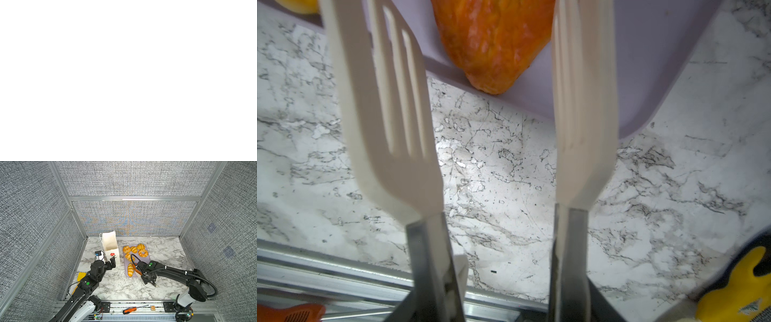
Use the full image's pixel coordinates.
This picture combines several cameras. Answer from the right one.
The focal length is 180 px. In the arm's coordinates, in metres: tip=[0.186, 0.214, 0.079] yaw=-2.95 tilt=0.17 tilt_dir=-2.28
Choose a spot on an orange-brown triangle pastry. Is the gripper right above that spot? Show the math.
Orange-brown triangle pastry: at (493, 42)
Where the gripper would land: (498, 187)
Error right in the image: about -0.004 m
Error up in the image: about 0.100 m
Image right, in the arm's axes = (cos(yaw), sin(yaw)) = (cos(-2.95), sin(-2.95)) = (-0.982, -0.190)
Image up, in the arm's axes = (-sin(yaw), cos(yaw)) = (0.190, -0.982)
Move = error right * image right + error up * image up = -0.004 * (-0.982, -0.190) + 0.100 * (0.190, -0.982) = (0.023, -0.097) m
Goal = tip + move = (0.186, 0.214) + (0.023, -0.097) = (0.209, 0.117) m
Distance to move = sqrt(0.023^2 + (-0.097)^2) = 0.100 m
Lined up (within 0.02 m)? 0.100 >= 0.02, so no
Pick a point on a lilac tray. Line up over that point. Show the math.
Lilac tray: at (647, 70)
Where the gripper would land: (498, 187)
Error right in the image: about 0.113 m
Error up in the image: about 0.091 m
Image right, in the arm's axes = (cos(yaw), sin(yaw)) = (cos(-2.95), sin(-2.95)) = (-0.982, -0.190)
Image up, in the arm's axes = (-sin(yaw), cos(yaw)) = (0.190, -0.982)
Move = error right * image right + error up * image up = 0.113 * (-0.982, -0.190) + 0.091 * (0.190, -0.982) = (-0.094, -0.111) m
Goal = tip + move = (0.186, 0.214) + (-0.094, -0.111) = (0.092, 0.103) m
Distance to move = sqrt((-0.094)^2 + (-0.111)^2) = 0.145 m
Already lined up (within 0.02 m)? 0.145 >= 0.02, so no
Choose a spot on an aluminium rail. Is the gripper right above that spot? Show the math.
Aluminium rail: at (312, 267)
Where the gripper would land: (498, 187)
Error right in the image: about -0.179 m
Error up in the image: about -0.073 m
Image right, in the arm's axes = (cos(yaw), sin(yaw)) = (cos(-2.95), sin(-2.95)) = (-0.982, -0.190)
Image up, in the arm's axes = (-sin(yaw), cos(yaw)) = (0.190, -0.982)
Move = error right * image right + error up * image up = -0.179 * (-0.982, -0.190) + (-0.073) * (0.190, -0.982) = (0.162, 0.106) m
Goal = tip + move = (0.186, 0.214) + (0.162, 0.106) = (0.348, 0.320) m
Distance to move = sqrt(0.162^2 + 0.106^2) = 0.194 m
Lined up (within 0.02 m)? 0.194 >= 0.02, so no
